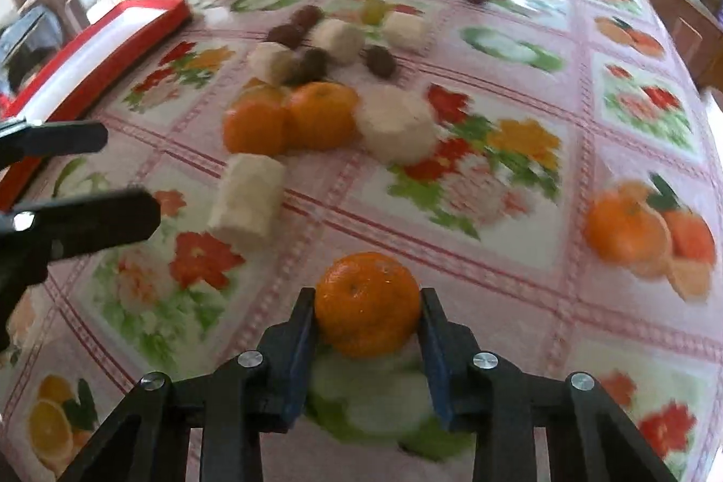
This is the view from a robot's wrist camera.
### Please check if the small orange @ (x=369, y=301)'s width goes beyond 10 mm.
A. No
B. Yes
B

### How far would I have to move to get from the small orange @ (x=369, y=301) to the tangerine @ (x=626, y=233) in a straight line?
A. 116 mm
B. 65 mm
A

